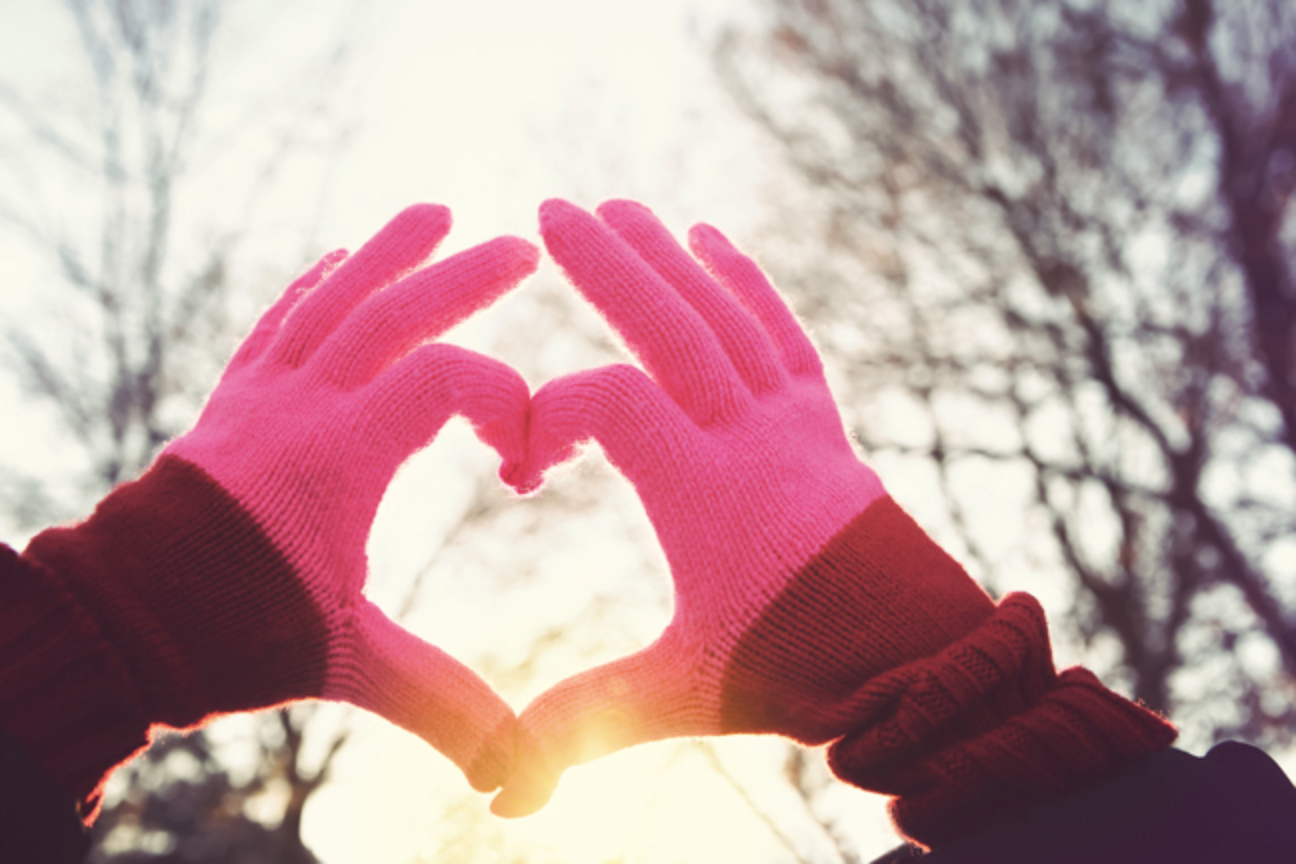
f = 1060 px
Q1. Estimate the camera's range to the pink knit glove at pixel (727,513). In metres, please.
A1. 0.322 metres

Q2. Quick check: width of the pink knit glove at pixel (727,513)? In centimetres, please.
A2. 10.8 centimetres

